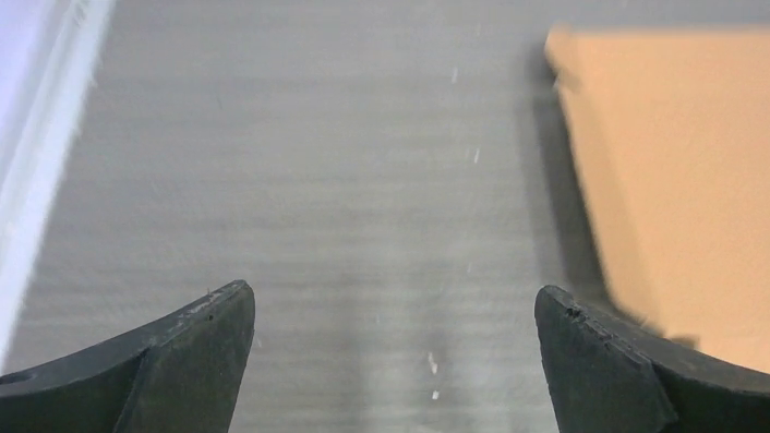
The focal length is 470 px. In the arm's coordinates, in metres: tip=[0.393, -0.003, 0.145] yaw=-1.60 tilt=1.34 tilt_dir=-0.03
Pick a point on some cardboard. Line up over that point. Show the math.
Cardboard: at (714, 113)
Spot straight below the gripper: (391, 371)
Offset right in the image ~ 0.239 m
Offset up in the image ~ 0.185 m
Image right, in the arm's axes = (cos(yaw), sin(yaw)) = (cos(-1.60), sin(-1.60)) = (-0.029, -1.000)
Image up, in the arm's axes = (-sin(yaw), cos(yaw)) = (1.000, -0.029)
Move = offset right * image right + offset up * image up = 0.239 * (-0.029, -1.000) + 0.185 * (1.000, -0.029) = (0.178, -0.244) m
Goal = tip + move = (0.393, -0.003) + (0.178, -0.244) = (0.571, -0.247) m
Length of the move = sqrt(0.178**2 + (-0.244)**2) = 0.302 m
Lined up already (within 0.02 m)? 0.302 >= 0.02, so no
